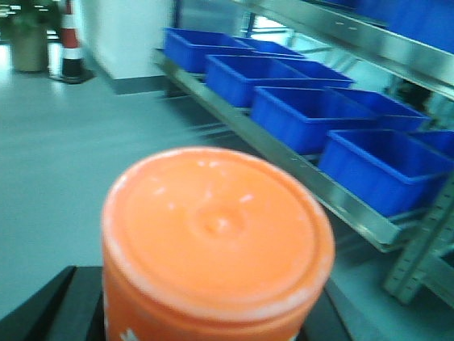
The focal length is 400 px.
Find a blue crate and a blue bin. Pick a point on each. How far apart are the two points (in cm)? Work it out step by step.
Blue crate: at (298, 116), depth ≈ 159.8 cm
Blue bin: at (397, 116), depth ≈ 184.2 cm
Difference across the image ≈ 52.4 cm
Depth difference = 184.2 − 159.8 = 24.4 cm
Distance = √(difference across the image² + depth difference²) = √(52.4² + 24.4²) = 57.8 cm
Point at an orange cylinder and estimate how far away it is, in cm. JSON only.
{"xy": [218, 244], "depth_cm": 8.6}
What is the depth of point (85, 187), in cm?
184.4
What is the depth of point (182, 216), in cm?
9.2
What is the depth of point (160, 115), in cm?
253.8
